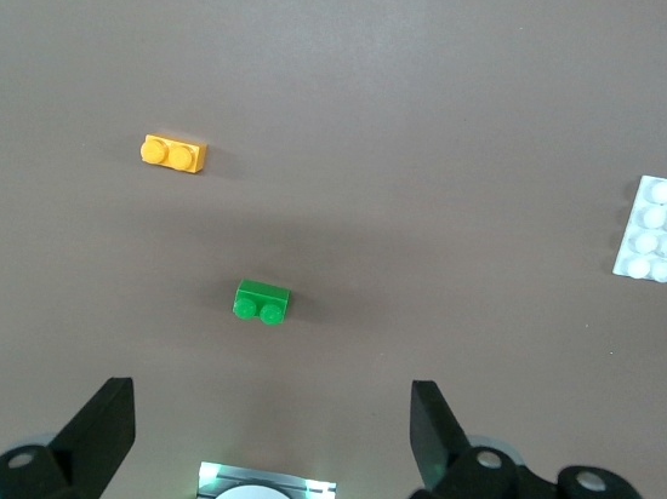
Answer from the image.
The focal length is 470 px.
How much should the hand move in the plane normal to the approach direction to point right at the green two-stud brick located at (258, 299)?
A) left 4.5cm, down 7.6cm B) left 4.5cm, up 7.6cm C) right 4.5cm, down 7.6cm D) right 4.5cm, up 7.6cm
A
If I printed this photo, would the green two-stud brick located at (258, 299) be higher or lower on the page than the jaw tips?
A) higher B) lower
A
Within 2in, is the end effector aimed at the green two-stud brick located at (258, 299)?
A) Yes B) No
B
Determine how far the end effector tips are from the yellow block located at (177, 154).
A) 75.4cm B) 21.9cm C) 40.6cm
C
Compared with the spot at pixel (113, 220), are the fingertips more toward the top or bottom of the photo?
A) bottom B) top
A
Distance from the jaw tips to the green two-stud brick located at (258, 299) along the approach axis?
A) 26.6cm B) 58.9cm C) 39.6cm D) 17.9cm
C
